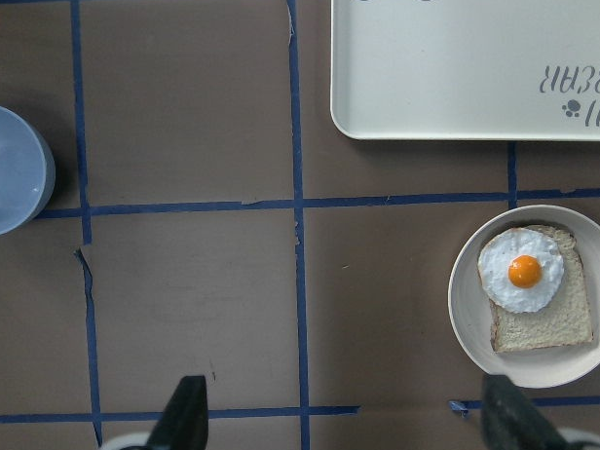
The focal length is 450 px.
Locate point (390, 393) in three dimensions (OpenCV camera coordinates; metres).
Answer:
(0.104, 0.194, 0.517)

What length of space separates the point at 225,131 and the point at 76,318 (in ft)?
0.90

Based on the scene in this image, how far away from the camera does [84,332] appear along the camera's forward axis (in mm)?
522

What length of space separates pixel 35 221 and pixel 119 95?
17.2cm

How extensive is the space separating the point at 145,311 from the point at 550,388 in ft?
1.55

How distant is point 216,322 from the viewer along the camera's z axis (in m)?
0.52

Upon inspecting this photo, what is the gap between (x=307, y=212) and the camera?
509mm

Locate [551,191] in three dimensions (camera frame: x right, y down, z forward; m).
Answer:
(0.284, -0.038, 0.502)

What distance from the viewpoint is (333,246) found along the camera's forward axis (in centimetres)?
51.0

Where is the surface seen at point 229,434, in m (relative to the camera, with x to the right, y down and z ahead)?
(-0.082, 0.243, 0.524)

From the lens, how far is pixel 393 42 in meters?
0.50

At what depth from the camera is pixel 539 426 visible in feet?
0.37

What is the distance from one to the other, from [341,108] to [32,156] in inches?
13.72

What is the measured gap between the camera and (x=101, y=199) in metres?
0.51

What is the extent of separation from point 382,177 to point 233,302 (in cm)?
22.0

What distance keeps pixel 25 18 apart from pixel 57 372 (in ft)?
1.32

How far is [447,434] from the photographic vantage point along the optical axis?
0.52 metres

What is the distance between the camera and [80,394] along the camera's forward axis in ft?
1.73
